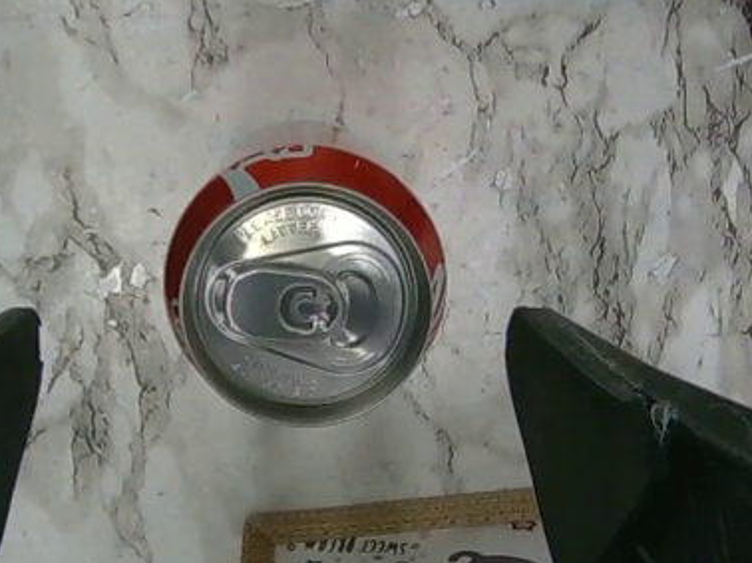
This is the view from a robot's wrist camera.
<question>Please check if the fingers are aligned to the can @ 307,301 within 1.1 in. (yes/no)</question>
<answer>yes</answer>
